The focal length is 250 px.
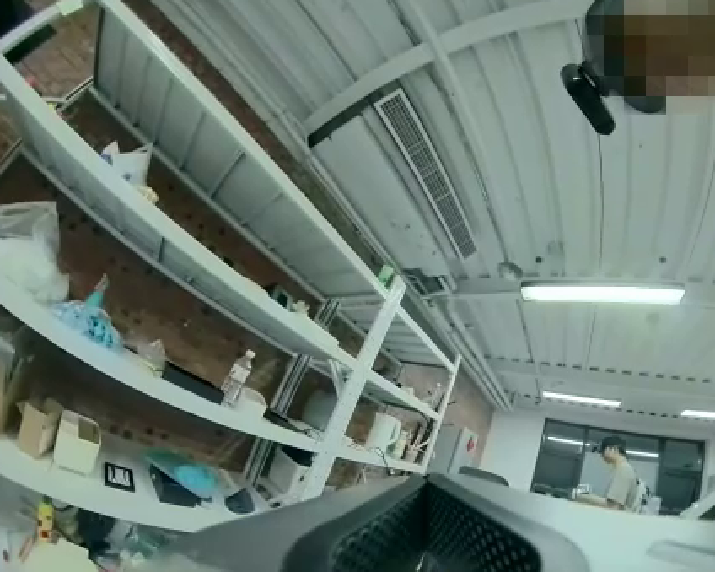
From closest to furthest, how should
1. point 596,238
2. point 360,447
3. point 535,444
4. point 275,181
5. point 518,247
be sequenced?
point 275,181, point 360,447, point 596,238, point 518,247, point 535,444

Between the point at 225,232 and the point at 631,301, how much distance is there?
2562 mm

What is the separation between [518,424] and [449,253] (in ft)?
13.471

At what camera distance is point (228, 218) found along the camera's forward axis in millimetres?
1400

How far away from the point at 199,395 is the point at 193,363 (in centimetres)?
61.1

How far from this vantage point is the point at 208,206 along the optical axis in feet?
4.519

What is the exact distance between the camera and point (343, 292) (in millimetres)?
1604

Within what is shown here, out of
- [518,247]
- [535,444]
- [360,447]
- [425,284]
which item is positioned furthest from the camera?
[535,444]

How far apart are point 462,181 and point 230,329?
5.772 feet

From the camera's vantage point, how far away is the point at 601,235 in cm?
131.3

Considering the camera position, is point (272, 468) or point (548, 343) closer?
point (272, 468)

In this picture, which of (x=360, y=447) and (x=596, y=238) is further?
(x=596, y=238)

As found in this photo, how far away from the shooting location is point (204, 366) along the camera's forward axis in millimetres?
1280

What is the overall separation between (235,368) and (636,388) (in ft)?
13.297

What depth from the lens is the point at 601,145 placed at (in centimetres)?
98.6

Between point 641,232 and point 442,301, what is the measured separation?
1.758 metres

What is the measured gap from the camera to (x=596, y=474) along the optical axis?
233.7cm

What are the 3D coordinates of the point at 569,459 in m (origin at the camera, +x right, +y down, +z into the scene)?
(3.681, 2.991, 2.804)

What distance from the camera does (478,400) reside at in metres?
3.610

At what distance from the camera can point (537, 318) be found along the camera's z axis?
225.1cm

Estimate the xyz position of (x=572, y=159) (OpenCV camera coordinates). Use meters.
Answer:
(1.190, -0.829, 1.143)

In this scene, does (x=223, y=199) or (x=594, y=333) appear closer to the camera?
(x=223, y=199)

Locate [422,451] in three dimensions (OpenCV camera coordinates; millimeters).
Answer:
(494, 1361, 1763)
